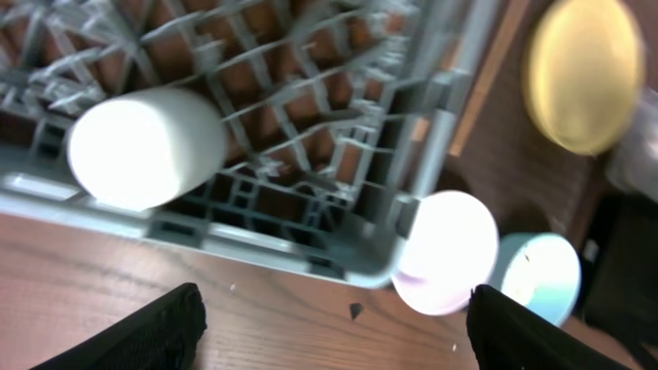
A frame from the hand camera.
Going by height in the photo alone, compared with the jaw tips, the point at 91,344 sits lower.
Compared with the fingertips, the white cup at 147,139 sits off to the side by 9.1 cm to the left.
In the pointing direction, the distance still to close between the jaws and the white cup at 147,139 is 8.7 cm.
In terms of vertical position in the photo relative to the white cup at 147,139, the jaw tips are further down.
